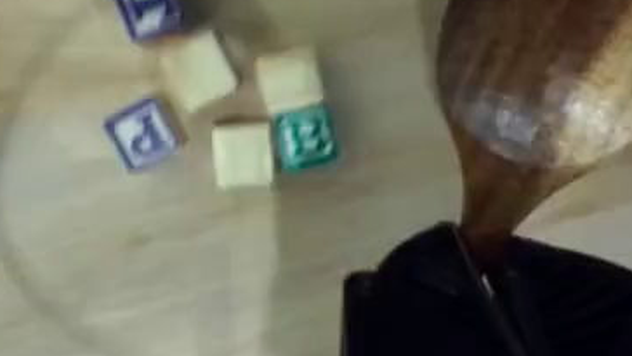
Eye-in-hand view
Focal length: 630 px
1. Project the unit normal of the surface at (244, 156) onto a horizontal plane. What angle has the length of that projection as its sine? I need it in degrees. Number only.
3
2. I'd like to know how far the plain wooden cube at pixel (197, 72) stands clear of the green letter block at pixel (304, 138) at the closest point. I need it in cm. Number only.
2.6
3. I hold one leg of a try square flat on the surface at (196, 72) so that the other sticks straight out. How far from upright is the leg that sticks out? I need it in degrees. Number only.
3
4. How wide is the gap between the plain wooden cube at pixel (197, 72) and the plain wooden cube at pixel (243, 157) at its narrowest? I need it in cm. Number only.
1.2
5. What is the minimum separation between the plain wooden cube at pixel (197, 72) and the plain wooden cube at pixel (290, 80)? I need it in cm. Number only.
0.9
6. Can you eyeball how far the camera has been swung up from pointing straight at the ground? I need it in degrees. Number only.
9
